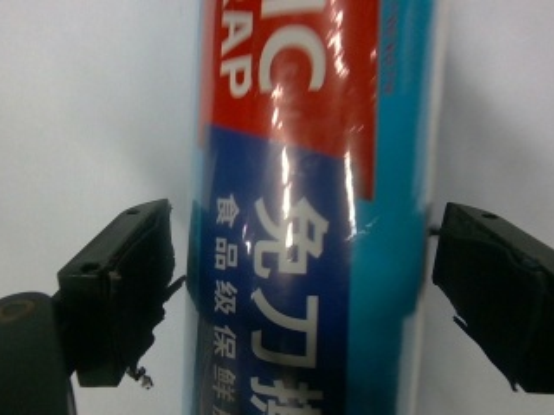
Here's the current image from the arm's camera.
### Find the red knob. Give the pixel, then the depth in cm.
Red knob not found

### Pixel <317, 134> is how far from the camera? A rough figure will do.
7 centimeters

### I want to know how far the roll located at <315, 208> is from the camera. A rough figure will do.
7 centimeters

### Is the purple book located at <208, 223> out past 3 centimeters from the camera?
Not in view

